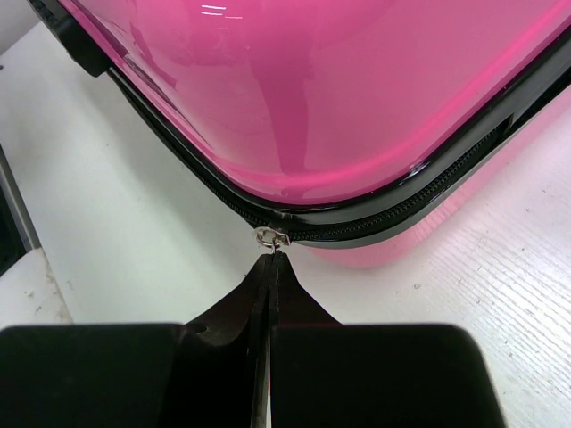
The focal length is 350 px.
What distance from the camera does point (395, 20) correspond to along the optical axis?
0.089 meters

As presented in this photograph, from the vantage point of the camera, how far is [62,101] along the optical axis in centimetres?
44.8

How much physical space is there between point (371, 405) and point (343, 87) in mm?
89

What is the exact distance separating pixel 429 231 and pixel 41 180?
1.375 ft

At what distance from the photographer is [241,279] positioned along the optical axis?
11.11 inches

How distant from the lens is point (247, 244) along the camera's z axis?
0.956 ft

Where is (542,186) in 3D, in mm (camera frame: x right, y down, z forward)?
(173, -20, 237)

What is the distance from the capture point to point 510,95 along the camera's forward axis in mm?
131

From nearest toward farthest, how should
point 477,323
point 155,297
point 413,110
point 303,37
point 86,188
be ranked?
1. point 303,37
2. point 413,110
3. point 477,323
4. point 155,297
5. point 86,188

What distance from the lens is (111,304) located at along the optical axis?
313 millimetres

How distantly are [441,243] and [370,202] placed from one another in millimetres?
138

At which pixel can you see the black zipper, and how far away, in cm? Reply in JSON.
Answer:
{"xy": [401, 209], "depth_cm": 13.8}

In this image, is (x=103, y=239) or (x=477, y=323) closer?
(x=477, y=323)

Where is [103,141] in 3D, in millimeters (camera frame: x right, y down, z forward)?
(-208, -85, 395)

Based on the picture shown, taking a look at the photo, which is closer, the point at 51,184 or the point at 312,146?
the point at 312,146

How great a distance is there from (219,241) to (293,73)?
0.728ft

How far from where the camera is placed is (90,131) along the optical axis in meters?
0.408

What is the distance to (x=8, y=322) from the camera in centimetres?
34.0
